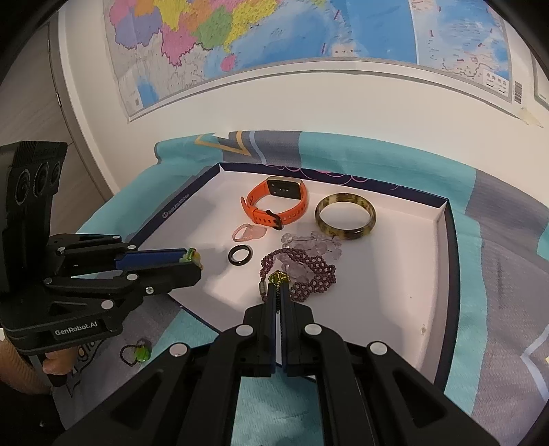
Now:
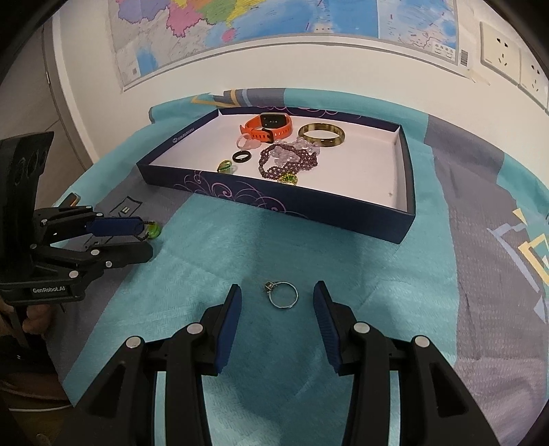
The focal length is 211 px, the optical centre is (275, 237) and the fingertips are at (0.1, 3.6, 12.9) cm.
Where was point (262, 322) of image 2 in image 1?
out of view
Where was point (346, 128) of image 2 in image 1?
[377, 202]
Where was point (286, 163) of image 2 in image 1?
[293, 284]
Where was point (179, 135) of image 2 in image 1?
[170, 207]
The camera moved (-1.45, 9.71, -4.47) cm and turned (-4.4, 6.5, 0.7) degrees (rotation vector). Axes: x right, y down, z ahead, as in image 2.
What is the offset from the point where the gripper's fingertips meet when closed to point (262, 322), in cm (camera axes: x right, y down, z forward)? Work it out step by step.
In image 1: out of view, so can't triangulate
Depth: about 11.8 cm
Right of the camera: about -0.8 cm
Down from the camera: about 5.0 cm
From the fingertips = (right, down, depth) - fingertips = (-0.8, 5.0, 11.8) - (0.1, 3.6, 12.9) = (-0.9, 1.4, -1.1) cm
Would closing now pinch that exact spot? maybe
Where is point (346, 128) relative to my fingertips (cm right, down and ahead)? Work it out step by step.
In image 1: (377, 202)
Lens distortion: too large to triangulate
Depth: about 25.2 cm
Right of the camera: about 9.8 cm
Down from the camera: about -15.1 cm
From the fingertips = (right, down, depth) - fingertips = (9.8, -15.1, 25.2) - (0.1, 3.6, 12.9) = (9.7, -18.7, 12.3) cm
Would closing now pinch that exact spot? no
